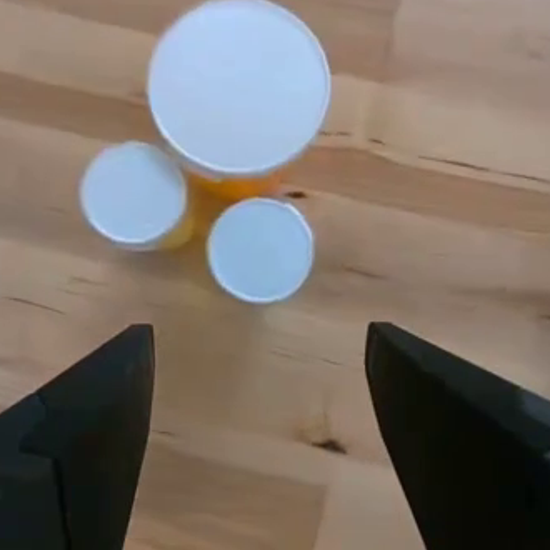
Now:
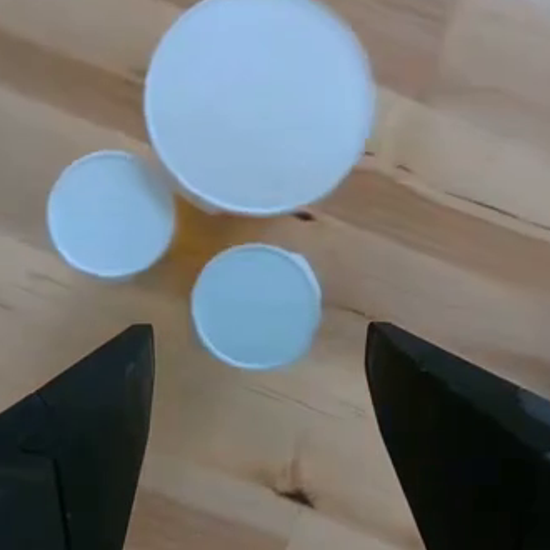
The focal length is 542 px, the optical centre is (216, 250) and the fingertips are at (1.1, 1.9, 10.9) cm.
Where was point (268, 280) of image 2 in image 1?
[268, 224]
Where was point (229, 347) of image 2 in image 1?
[244, 285]
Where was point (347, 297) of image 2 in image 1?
[348, 259]
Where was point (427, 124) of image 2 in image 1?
[391, 101]
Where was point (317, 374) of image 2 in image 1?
[333, 329]
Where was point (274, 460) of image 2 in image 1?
[304, 416]
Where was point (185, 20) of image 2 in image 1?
[171, 37]
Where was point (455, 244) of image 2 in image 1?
[435, 200]
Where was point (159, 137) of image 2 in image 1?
[164, 123]
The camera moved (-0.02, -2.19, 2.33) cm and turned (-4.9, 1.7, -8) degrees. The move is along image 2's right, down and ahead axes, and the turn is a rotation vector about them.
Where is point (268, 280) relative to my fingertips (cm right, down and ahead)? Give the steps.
Same point in image 1: (268, 224)
Lens distortion: small
Corrected for the turn = (268, 224) rotated by (4.9, -1.7, 8) degrees = (259, 184)
Shift in y = 184 - 280 = -96 px
Pixels from centre = 184 - 250 = -66 px
Depth = (focal length * move down - pixels from centre * move ahead) / shift = (542 * (-2.19) - (-66) * 2.33) / (-96) = (-1186.98 - (-153.78)) / (-96) = -1033.2 / (-96) = 10.8 cm
Right of the camera = (x - centre x) * depth / focal length = (268 - 216) * 10.8 / 542 = 1.0 cm
Down from the camera = (y - centre y) * depth / focal length = (280 - 250) * 10.8 / 542 = 0.6 cm
Offset = (right, down, depth) - fingertips = (1.0, 0.6, 10.8) - (1.1, 1.9, 10.9) = (-0.1, -1.3, -0.1) cm
Would the fingertips close on that exact spot? maybe
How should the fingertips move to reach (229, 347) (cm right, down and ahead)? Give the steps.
Same point in image 1: (244, 285)
Lens distortion: small
Corrected for the turn = (244, 285) rotated by (4.9, -1.7, 8) degrees = (226, 241)
Shift in y = 241 - 347 = -106 px
Pixels from centre = 241 - 250 = -9 px
Depth = (focal length * move down - pixels from centre * move ahead) / shift = (542 * (-2.19) - (-9) * 2.33) / (-106) = (-1186.98 - (-20.97)) / (-106) = -1166.01 / (-106) = 11.0 cm
Right of the camera = (x - centre x) * depth / focal length = (229 - 216) * 11.0 / 542 = 0.3 cm
Down from the camera = (y - centre y) * depth / focal length = (347 - 250) * 11.0 / 542 = 2.0 cm
Offset = (right, down, depth) - fingertips = (0.3, 2.0, 11.0) - (1.1, 1.9, 10.9) = (-0.8, 0.1, 0.1) cm
Would the fingertips close on that exact spot? yes
